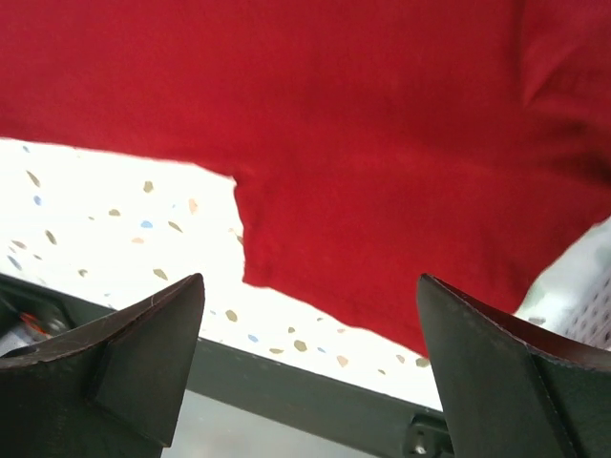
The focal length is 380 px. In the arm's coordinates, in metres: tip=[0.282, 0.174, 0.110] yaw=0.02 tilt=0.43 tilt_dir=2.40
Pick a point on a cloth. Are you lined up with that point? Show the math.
Cloth: at (442, 128)
Where the gripper would land: (361, 180)
Error right in the picture ≈ 0.041 m
Error up in the picture ≈ 0.036 m
Picture right, in the arm's axes = (cos(yaw), sin(yaw)) = (cos(0.02), sin(0.02)) = (1.000, 0.020)
Picture up, in the arm's axes = (-sin(yaw), cos(yaw)) = (-0.020, 1.000)
Move = error right × picture right + error up × picture up = 0.041 × (1.000, 0.020) + 0.036 × (-0.020, 1.000) = (0.040, 0.037) m
Goal = tip + move = (0.282, 0.174) + (0.040, 0.037) = (0.322, 0.211) m
Length of the move = √(0.040² + 0.037²) = 0.054 m
Lined up (within 0.02 m)? 0.054 ≥ 0.02, so no
